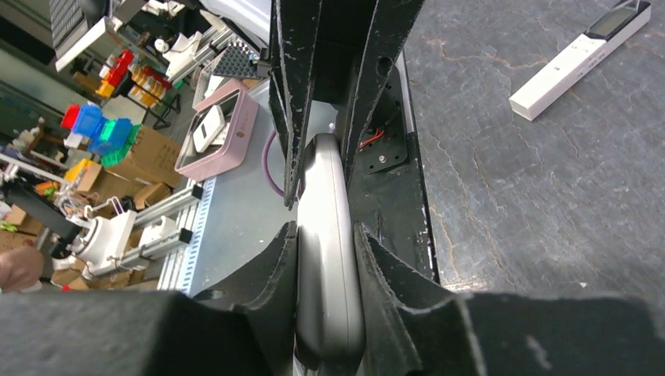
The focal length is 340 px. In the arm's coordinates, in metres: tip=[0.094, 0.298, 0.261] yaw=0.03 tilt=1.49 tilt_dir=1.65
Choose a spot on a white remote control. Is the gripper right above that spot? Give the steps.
White remote control: pixel (622, 21)
Going straight down, the gripper lands at: (327, 227)
Error right in the image ≈ 0.218 m
Error up in the image ≈ 0.267 m
Image right, in the arm's axes = (cos(yaw), sin(yaw)) = (cos(0.03), sin(0.03)) = (1.000, 0.030)
Image up, in the arm's axes = (-sin(yaw), cos(yaw)) = (-0.030, 1.000)
Move = error right * image right + error up * image up = 0.218 * (1.000, 0.030) + 0.267 * (-0.030, 1.000) = (0.210, 0.274) m
Target = tip + move = (0.094, 0.298) + (0.210, 0.274) = (0.304, 0.572) m
Distance to move = sqrt(0.210^2 + 0.274^2) = 0.345 m
Lined up (within 0.02 m)? 0.345 >= 0.02, so no
